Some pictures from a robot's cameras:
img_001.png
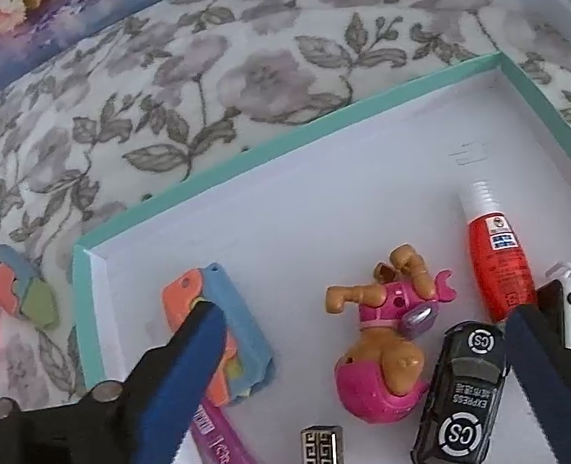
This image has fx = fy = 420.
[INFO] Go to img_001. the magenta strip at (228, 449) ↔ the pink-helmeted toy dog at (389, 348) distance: 3.9 in
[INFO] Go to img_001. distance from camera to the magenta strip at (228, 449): 7.5 in
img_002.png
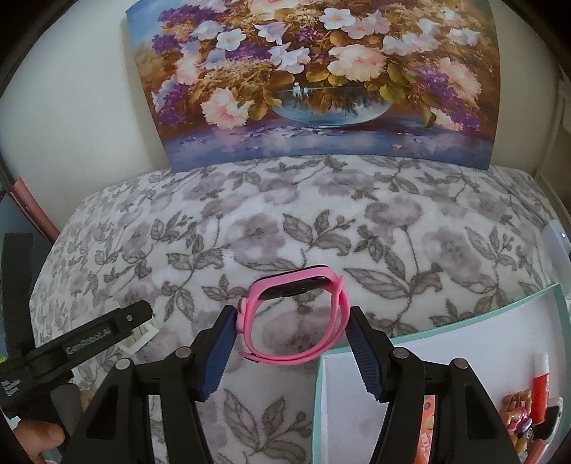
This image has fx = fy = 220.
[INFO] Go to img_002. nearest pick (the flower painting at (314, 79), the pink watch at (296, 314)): the pink watch
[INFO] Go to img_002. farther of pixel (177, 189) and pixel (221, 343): pixel (177, 189)
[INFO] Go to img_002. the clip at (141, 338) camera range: 7.3 in
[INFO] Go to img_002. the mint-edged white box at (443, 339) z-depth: 5.4 in
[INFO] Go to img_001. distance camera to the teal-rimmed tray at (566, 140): 7.2 in
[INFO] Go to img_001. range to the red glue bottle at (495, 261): 6.8 in
